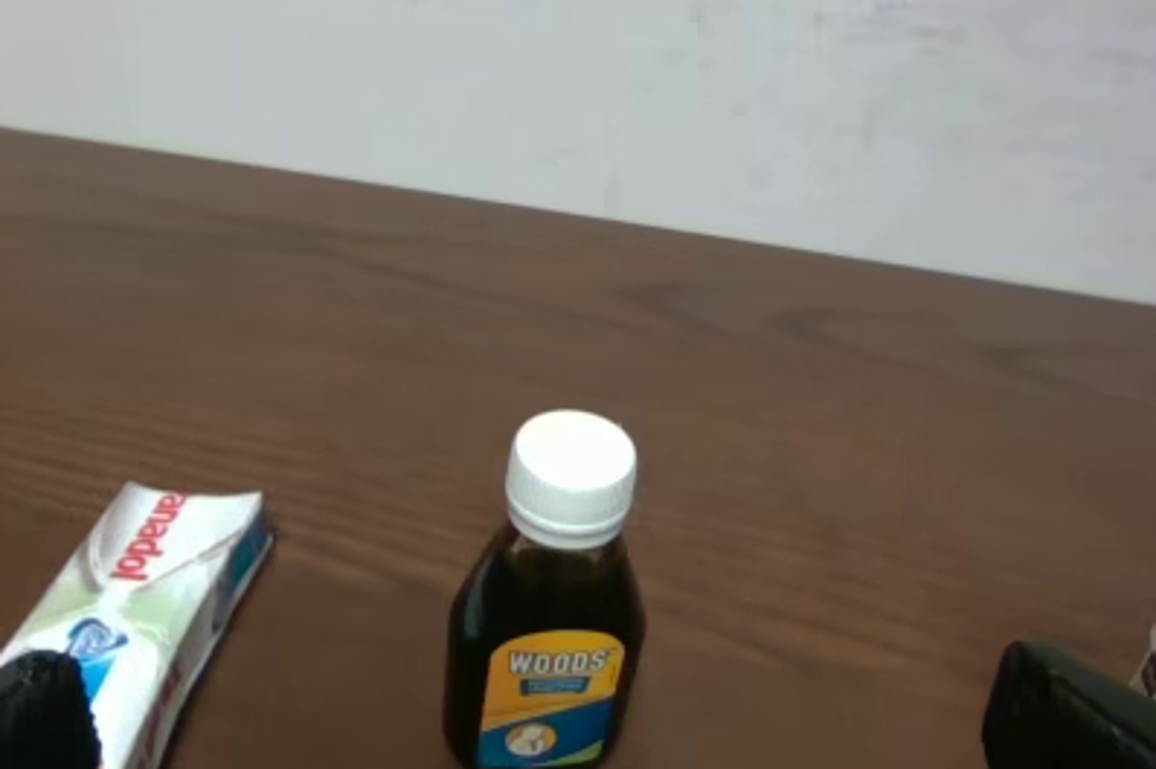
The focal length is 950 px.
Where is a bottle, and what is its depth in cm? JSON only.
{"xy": [547, 622], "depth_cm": 23.2}
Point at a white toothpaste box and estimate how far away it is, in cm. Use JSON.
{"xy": [135, 610], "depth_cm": 26.9}
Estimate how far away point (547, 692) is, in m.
0.245
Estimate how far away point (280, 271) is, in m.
0.518
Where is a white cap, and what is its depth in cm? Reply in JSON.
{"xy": [573, 448], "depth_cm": 22.1}
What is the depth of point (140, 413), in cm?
39.8
